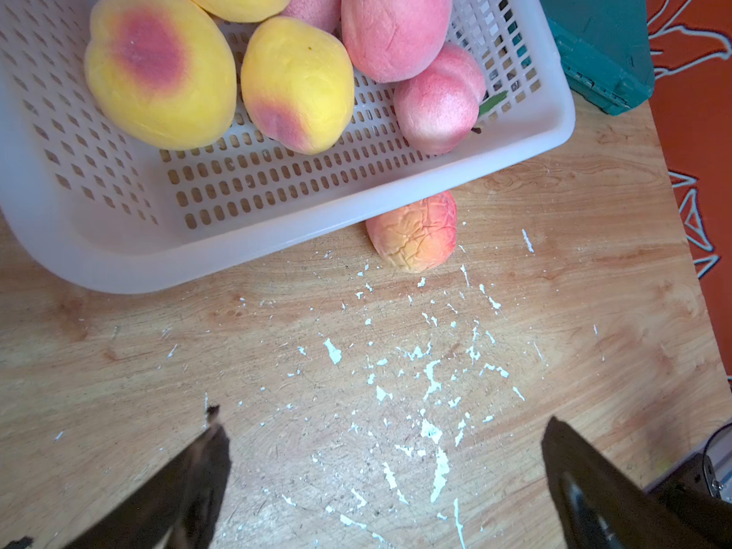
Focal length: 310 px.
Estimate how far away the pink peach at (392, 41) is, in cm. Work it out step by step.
Physical size ≈ 6.9 cm
Edges: (343, 41), (444, 41)
Apparent size = 444 - 343 = 101 px
Depth = focal length × physical size / apparent size = 310 × 6.9 / 101 = 21.2 cm
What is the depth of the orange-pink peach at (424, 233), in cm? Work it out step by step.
Physical size ≈ 6.3 cm
Edges: (377, 251), (455, 223)
Apparent size = √((455 - 377)² + (251 - 223)²) = 83 px
Depth = focal length × physical size / apparent size = 310 × 6.3 / 83 = 23.5 cm
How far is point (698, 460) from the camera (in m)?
0.414
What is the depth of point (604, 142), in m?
0.462
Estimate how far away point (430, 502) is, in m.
0.259
